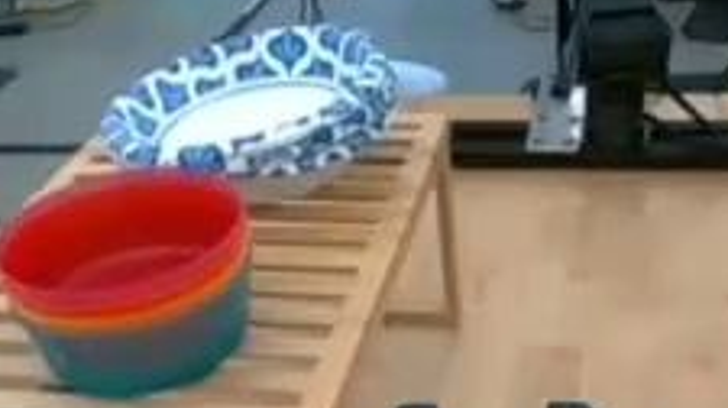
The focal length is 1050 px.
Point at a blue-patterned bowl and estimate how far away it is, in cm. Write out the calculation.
Pixel: (270, 140)
Edges: (113, 154), (396, 83)
Size in pixels = √((396 − 113)² + (154 − 83)²) = 292 px
Real size ≈ 17.6 cm
Depth = focal length × real size / size in pixels = 1050 × 17.6 / 292 = 63.3 cm
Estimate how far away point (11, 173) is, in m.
3.040
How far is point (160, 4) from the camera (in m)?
4.197
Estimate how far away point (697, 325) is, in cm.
78.9
